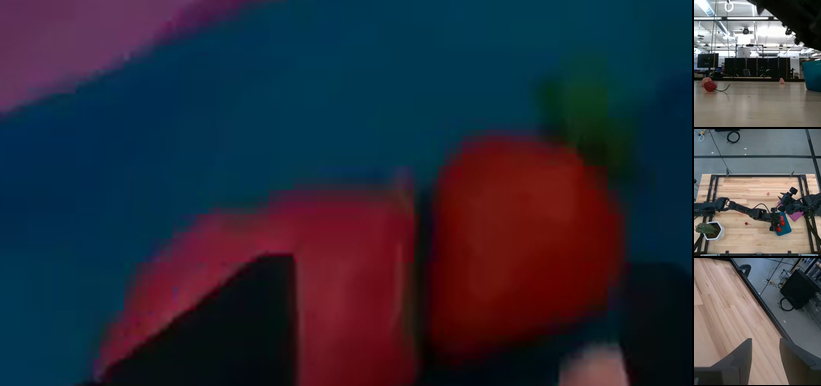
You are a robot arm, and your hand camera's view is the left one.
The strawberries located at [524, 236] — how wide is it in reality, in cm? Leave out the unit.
3.2

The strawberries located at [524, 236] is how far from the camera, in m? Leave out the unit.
0.159

